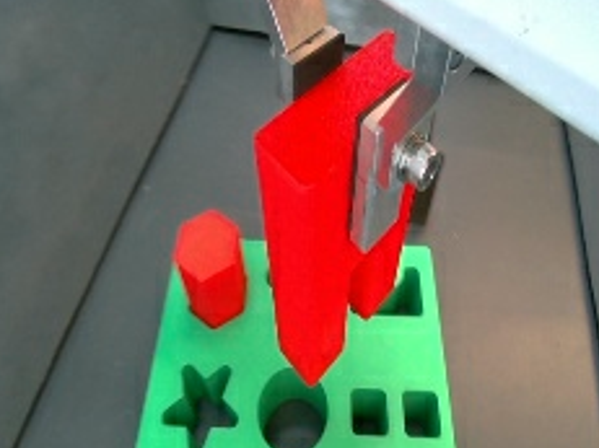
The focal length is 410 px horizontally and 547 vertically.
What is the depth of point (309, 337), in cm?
17.3
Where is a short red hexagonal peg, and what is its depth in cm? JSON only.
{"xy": [208, 252], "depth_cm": 30.0}
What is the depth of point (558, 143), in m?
0.504
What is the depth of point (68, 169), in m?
0.406
